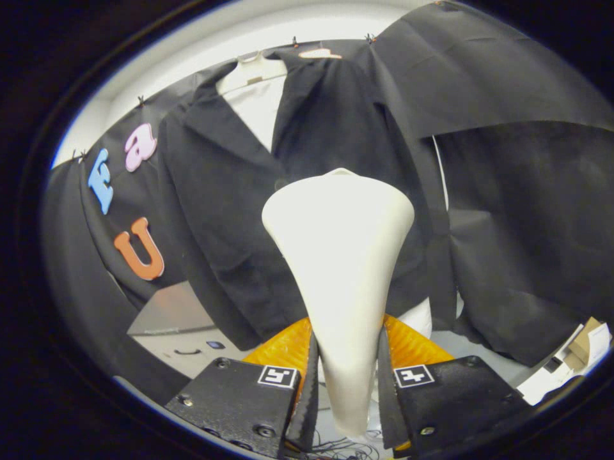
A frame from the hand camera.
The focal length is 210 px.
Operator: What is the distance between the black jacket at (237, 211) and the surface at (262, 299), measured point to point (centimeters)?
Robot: Approx. 16.3 cm
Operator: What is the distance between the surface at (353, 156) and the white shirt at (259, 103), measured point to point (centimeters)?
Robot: Approx. 17.8 cm
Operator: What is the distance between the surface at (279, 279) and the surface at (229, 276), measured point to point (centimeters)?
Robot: Approx. 8.2 cm
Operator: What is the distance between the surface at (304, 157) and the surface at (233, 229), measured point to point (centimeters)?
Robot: Approx. 15.6 cm
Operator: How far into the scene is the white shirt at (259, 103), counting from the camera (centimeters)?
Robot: Approx. 24.9 cm
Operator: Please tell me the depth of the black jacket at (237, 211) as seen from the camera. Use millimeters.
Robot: Approx. 285 mm
